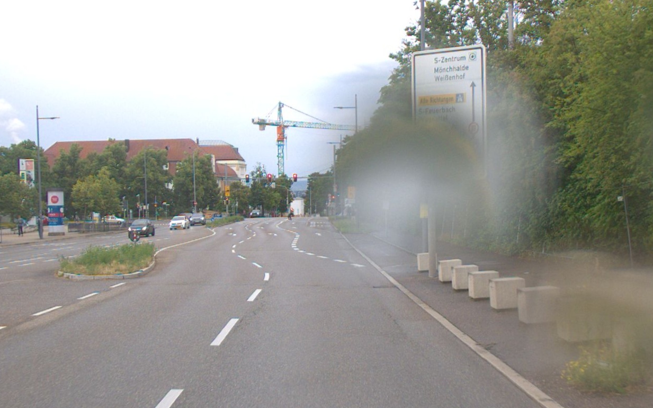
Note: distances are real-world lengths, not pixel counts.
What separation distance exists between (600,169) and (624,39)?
2.72 metres

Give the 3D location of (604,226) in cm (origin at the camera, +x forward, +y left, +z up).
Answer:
(2120, -690, -53)

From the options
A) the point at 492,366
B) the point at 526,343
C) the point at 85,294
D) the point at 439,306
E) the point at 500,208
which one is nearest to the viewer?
the point at 492,366

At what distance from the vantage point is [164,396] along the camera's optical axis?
24.3 feet

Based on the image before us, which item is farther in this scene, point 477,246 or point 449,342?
point 477,246

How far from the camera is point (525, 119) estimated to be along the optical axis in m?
24.1

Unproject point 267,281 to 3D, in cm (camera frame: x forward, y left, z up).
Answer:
(2088, 145, -181)

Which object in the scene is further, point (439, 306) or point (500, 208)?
point (500, 208)

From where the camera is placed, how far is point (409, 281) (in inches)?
801

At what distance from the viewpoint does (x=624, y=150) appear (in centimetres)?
1851

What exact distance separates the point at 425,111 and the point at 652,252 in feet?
23.0

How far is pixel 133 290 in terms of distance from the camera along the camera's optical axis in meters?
18.3

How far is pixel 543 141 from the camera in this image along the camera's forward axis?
26.6 meters

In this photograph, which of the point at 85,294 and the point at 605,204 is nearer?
the point at 85,294

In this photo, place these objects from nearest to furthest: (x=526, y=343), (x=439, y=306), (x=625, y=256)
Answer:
(x=526, y=343) < (x=439, y=306) < (x=625, y=256)

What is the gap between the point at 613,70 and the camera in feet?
59.1

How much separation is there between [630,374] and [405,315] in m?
6.87

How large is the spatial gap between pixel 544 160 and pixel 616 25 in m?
4.67

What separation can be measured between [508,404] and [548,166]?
1711 cm

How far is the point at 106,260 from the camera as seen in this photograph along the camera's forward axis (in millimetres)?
26796

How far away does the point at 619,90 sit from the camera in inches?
699

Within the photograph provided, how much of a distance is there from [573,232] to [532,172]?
197 cm

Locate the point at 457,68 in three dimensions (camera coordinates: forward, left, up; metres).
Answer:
(21.35, -3.27, 3.21)
